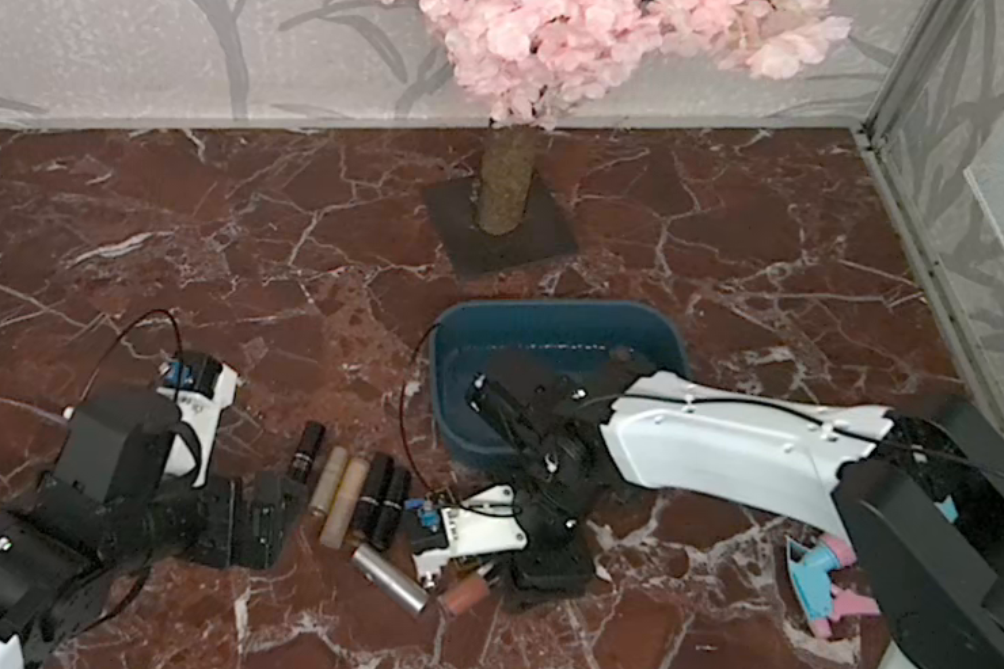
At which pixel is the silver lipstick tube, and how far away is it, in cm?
(394, 581), 86.4 cm
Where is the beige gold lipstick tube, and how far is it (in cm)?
(326, 485), 92.3 cm
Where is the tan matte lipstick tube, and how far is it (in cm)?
(339, 516), 90.6 cm
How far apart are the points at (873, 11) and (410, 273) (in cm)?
61.7
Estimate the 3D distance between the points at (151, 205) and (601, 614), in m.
0.65
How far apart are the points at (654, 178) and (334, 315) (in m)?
0.42
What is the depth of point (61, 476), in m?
0.61
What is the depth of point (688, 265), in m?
1.10
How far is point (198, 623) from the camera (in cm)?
85.8
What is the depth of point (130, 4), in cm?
114.8
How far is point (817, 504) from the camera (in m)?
0.53
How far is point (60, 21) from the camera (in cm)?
115.4
